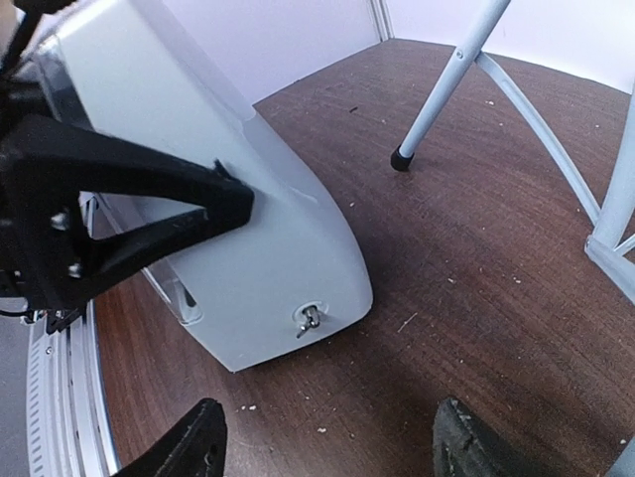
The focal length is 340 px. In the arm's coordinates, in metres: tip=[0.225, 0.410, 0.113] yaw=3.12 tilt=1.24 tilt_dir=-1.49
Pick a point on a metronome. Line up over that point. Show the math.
Metronome: pixel (269, 239)
Spot straight below the gripper: (378, 459)
Gap right in the picture ≈ -0.022 m
Gap up in the picture ≈ 0.072 m
Picture right, in the arm's axes = (cos(yaw), sin(yaw)) = (cos(3.12), sin(3.12)) = (-1.000, 0.022)
Picture up, in the arm's axes = (-sin(yaw), cos(yaw)) = (-0.022, -1.000)
Move = gap right × picture right + gap up × picture up = -0.022 × (-1.000, 0.022) + 0.072 × (-0.022, -1.000) = (0.020, -0.072) m
Goal = tip + move = (0.225, 0.410) + (0.020, -0.072) = (0.245, 0.338) m
Distance to move = √(0.020² + (-0.072)²) = 0.075 m
Lined up to begin with (within 0.02 m)? 0.075 ≥ 0.02, so no
